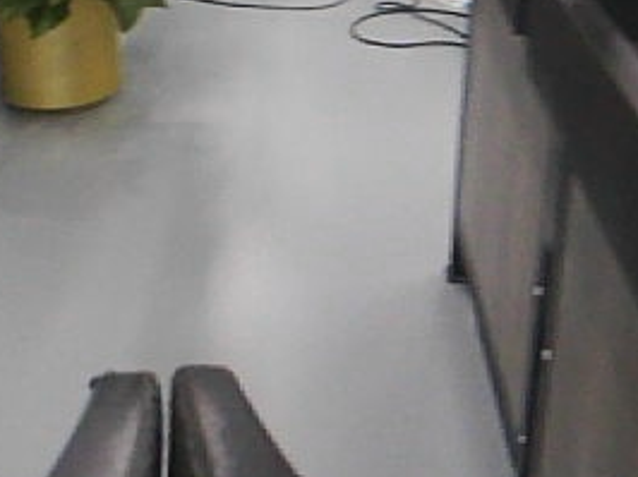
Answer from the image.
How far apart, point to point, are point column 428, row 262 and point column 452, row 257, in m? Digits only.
0.064
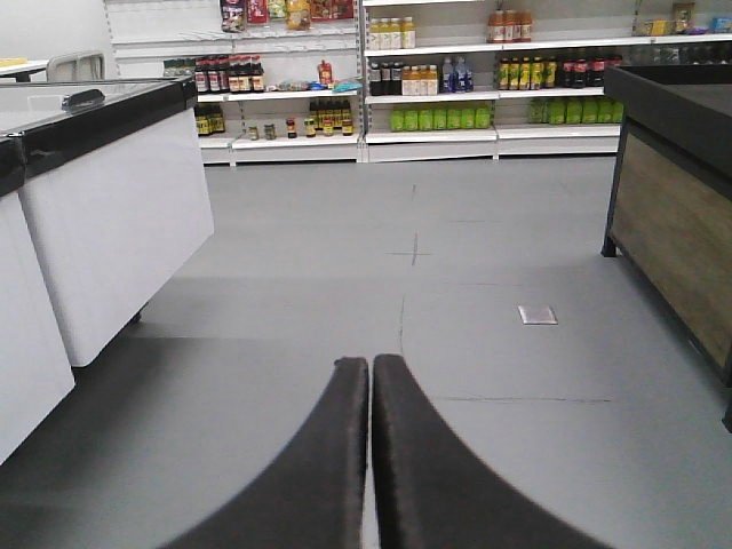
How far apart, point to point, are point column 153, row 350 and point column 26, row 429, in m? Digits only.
0.840
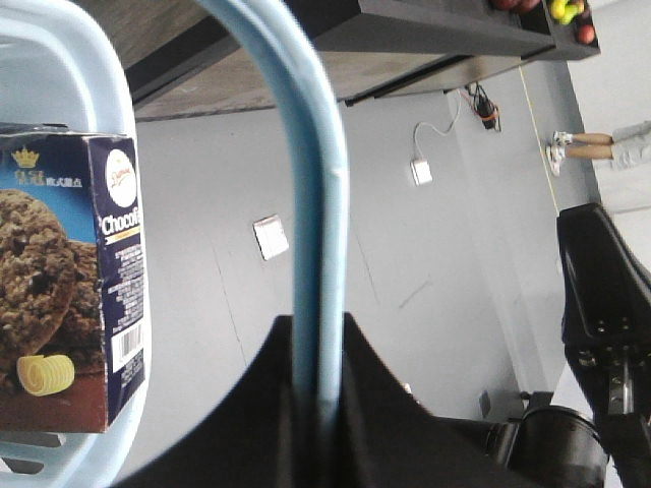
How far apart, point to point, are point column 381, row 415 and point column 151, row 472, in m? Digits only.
0.033
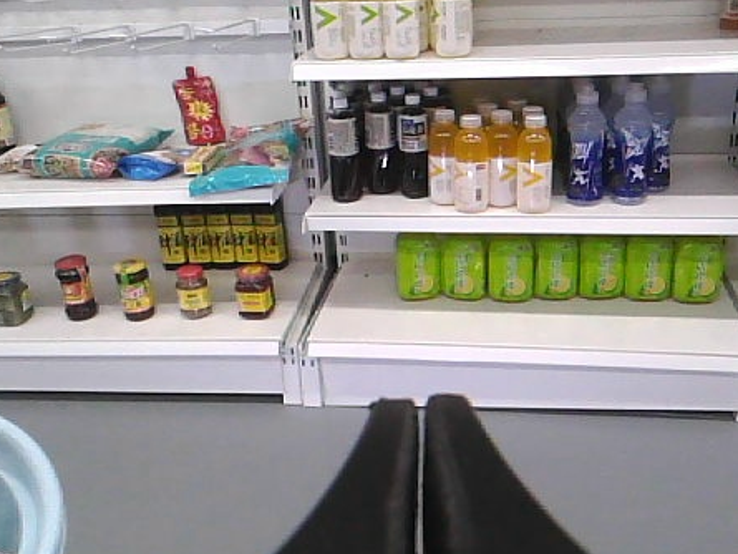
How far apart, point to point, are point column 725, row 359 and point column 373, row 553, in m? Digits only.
1.634
